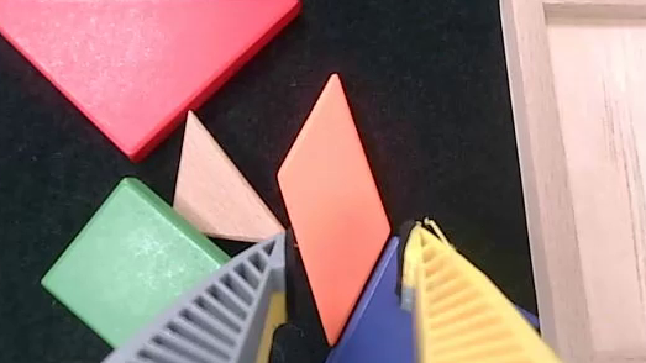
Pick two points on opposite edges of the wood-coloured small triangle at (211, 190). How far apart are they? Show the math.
Actual size ≈ 1.9 cm
Opposite edges: (181, 214), (238, 170)
Apparent size = √((238 - 181)² + (214 - 170)²) = 72 px
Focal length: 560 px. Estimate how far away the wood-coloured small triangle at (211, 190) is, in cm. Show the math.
Depth = focal length · actual size / apparent size = 560 · 1.9 / 72 = 14.8 cm
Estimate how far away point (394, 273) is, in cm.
14.8
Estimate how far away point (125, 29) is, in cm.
16.0
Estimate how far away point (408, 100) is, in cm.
16.7
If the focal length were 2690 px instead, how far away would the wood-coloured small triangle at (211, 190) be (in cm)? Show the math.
Depth = focal length · actual size / apparent size = 2690 · 1.9 / 72 = 71.0 cm
